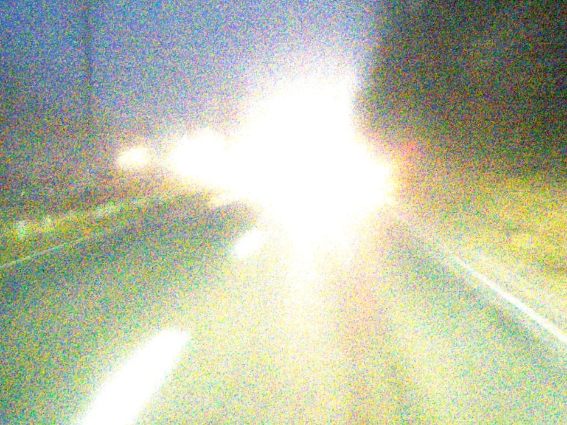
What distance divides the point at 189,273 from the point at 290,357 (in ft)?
17.6

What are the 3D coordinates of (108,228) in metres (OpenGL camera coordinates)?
(-4.13, -0.36, -23.68)

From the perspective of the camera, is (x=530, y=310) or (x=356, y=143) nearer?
(x=530, y=310)

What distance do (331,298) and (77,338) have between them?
284 centimetres

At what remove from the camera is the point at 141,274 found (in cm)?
1317

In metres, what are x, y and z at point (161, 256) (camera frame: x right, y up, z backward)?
(-1.90, -0.65, -15.56)

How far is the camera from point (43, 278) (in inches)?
532

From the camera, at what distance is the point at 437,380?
6.85 meters

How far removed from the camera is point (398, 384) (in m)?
6.82

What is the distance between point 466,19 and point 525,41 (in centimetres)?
455

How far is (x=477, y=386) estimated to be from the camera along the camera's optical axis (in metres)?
6.67

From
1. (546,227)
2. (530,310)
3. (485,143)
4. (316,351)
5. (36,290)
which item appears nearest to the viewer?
(316,351)

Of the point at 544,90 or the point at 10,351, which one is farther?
the point at 544,90

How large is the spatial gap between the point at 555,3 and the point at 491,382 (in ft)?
67.9

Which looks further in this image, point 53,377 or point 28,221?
point 28,221

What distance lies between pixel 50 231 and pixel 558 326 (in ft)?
48.5

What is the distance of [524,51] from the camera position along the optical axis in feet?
109

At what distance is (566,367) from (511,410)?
133cm

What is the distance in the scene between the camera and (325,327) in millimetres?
8997

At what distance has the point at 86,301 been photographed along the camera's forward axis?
10851mm

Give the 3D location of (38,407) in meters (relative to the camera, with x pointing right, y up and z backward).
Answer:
(-1.54, -1.17, -6.38)

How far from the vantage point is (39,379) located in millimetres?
7239

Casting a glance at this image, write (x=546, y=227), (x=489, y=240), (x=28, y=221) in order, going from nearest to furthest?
1. (x=489, y=240)
2. (x=546, y=227)
3. (x=28, y=221)
